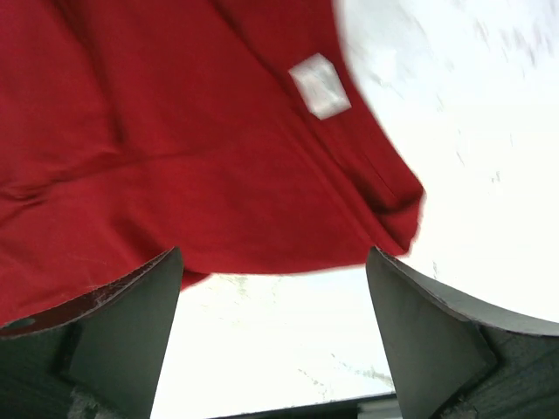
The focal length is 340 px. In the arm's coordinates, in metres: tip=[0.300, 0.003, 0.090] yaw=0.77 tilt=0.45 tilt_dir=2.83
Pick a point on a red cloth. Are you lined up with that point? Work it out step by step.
Red cloth: pixel (160, 130)
Going straight down, the gripper lands at: (300, 189)
Gap right in the image ≈ -0.089 m
Gap up in the image ≈ 0.033 m
Image right, in the arm's axes = (cos(yaw), sin(yaw)) = (cos(0.77), sin(0.77)) = (0.718, 0.696)
Image up, in the arm's axes = (-sin(yaw), cos(yaw)) = (-0.696, 0.718)
Move = gap right × image right + gap up × image up = -0.089 × (0.718, 0.696) + 0.033 × (-0.696, 0.718) = (-0.087, -0.038) m
New position = tip + move = (0.300, 0.003) + (-0.087, -0.038) = (0.213, -0.035) m
Length of the move = √((-0.087)² + (-0.038)²) = 0.095 m
Lined up (within 0.02 m)? 0.095 ≥ 0.02, so no
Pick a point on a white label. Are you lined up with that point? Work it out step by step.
White label: pixel (315, 76)
Going straight down, the gripper lands at: (300, 189)
Gap right in the image ≈ 0.007 m
Gap up in the image ≈ 0.067 m
Image right, in the arm's axes = (cos(yaw), sin(yaw)) = (cos(0.77), sin(0.77)) = (0.718, 0.696)
Image up, in the arm's axes = (-sin(yaw), cos(yaw)) = (-0.696, 0.718)
Move = gap right × image right + gap up × image up = 0.007 × (0.718, 0.696) + 0.067 × (-0.696, 0.718) = (-0.042, 0.053) m
New position = tip + move = (0.300, 0.003) + (-0.042, 0.053) = (0.258, 0.056) m
Length of the move = √((-0.042)² + 0.053²) = 0.068 m
Lined up (within 0.02 m)? 0.068 ≥ 0.02, so no
